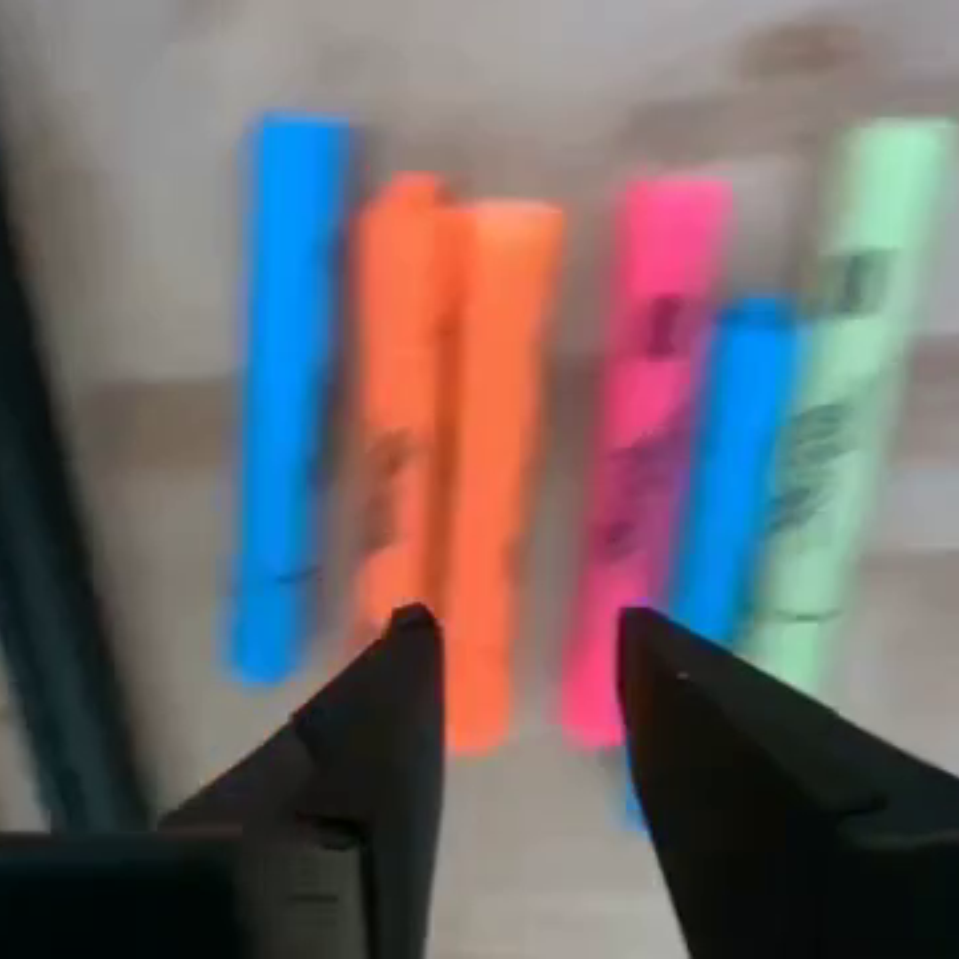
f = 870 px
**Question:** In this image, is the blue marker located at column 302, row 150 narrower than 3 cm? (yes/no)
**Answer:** yes

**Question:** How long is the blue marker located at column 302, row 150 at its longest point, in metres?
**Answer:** about 0.123 m

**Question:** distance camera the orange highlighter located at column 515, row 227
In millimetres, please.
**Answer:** about 160 mm

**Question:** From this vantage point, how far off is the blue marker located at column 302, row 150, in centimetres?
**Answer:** about 16.2 cm

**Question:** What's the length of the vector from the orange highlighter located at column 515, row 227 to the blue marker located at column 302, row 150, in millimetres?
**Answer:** about 43 mm

